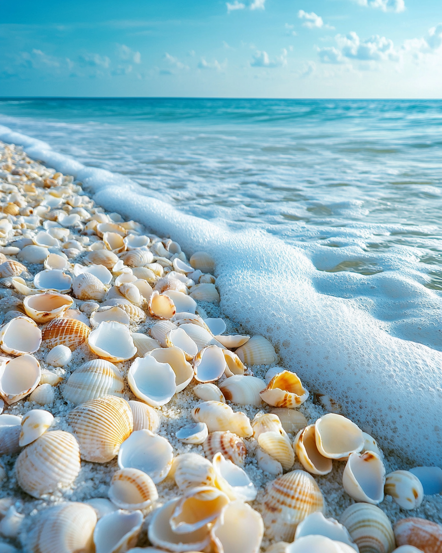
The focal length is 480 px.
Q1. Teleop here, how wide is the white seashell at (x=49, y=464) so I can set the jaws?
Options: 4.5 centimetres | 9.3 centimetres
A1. 4.5 centimetres

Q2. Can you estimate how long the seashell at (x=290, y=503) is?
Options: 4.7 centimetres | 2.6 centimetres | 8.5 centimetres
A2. 4.7 centimetres

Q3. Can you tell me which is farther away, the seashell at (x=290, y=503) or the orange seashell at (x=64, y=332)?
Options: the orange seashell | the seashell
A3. the orange seashell

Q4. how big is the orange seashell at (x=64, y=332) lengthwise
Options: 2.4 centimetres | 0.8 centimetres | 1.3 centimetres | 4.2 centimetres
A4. 4.2 centimetres

